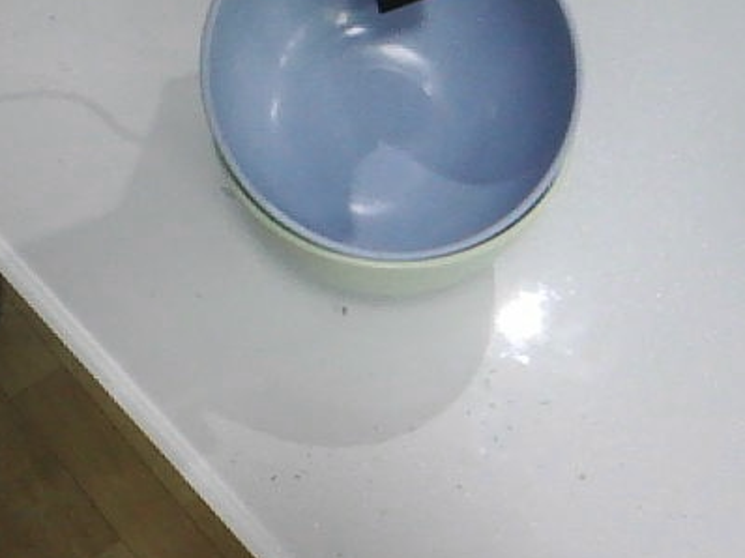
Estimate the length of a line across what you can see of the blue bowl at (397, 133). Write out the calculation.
Real size ≈ 13.4 cm
Edge pixels: (210, 122), (571, 122)
Size in pixels = 571 − 210 = 361 px
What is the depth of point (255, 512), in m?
0.34
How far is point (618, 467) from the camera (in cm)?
35.4
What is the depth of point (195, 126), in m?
0.42
